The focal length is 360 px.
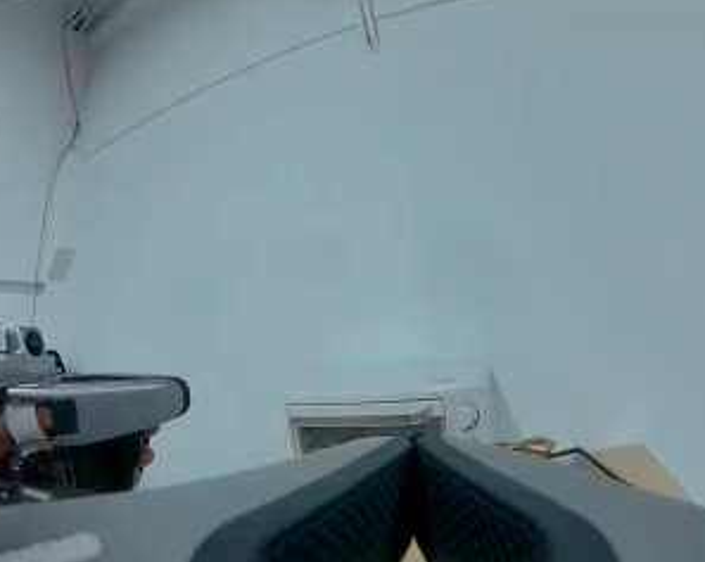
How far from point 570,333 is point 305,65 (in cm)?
121.0

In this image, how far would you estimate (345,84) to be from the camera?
1085mm

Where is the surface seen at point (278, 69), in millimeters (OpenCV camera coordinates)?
(-289, -761, 1199)

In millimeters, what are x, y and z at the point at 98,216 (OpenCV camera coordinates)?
(-1239, -293, 1596)

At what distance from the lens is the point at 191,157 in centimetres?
134.4

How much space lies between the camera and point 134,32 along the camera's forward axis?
1617 mm

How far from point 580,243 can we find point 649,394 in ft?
1.45

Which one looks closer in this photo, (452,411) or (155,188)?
(452,411)

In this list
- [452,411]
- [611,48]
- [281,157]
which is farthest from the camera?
[281,157]

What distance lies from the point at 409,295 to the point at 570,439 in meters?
0.58

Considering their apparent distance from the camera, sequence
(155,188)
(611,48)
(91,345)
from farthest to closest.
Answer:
1. (91,345)
2. (155,188)
3. (611,48)

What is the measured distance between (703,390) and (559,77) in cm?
95.6

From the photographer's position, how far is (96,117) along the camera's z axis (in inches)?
66.91

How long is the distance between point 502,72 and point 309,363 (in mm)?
1042

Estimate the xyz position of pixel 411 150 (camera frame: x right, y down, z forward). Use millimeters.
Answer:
(164, -378, 984)

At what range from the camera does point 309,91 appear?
113.8cm

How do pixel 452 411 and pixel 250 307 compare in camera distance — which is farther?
pixel 250 307

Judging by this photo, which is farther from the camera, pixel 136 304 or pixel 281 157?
pixel 136 304

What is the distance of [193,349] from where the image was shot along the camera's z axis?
128.4cm

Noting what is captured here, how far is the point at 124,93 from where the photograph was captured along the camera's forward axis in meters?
1.60

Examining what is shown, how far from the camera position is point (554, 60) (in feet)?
2.70

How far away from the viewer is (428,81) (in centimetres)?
97.4

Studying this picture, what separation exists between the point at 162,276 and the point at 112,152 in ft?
2.54
